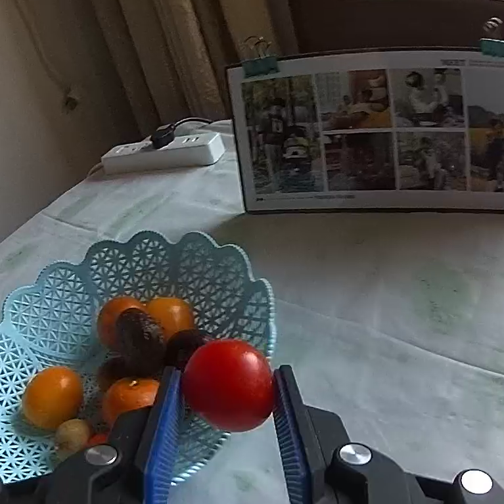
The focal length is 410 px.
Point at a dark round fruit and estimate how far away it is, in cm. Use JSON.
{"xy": [178, 347], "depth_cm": 22.7}
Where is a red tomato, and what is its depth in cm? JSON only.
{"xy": [225, 382], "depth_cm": 11.1}
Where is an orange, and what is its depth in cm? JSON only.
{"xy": [54, 391], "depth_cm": 22.6}
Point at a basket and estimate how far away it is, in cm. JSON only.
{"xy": [46, 326], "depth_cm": 28.7}
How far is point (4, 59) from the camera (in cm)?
65.3
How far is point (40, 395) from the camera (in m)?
0.223
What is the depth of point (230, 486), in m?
0.190
